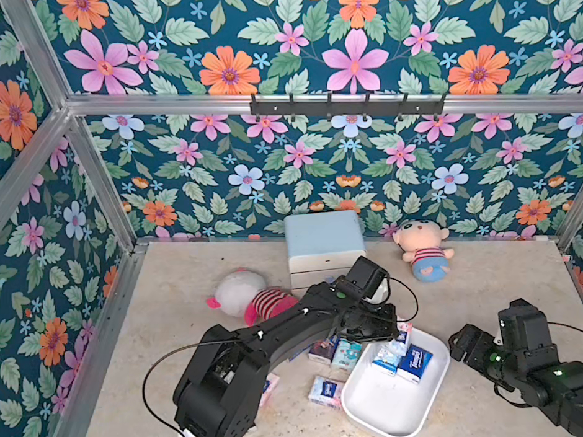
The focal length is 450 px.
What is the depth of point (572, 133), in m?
1.023
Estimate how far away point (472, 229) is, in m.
1.249
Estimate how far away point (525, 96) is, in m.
0.949
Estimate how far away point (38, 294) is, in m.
0.906
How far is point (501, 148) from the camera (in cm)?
105.6
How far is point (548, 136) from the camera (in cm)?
102.7
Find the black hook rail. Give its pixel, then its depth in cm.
(291, 108), 93.9 cm
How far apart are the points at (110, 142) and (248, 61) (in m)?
0.383
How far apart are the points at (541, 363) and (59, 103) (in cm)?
102.0
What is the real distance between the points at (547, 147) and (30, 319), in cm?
116.8
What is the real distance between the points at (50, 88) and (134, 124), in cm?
16.4
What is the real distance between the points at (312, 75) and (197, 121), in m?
0.276
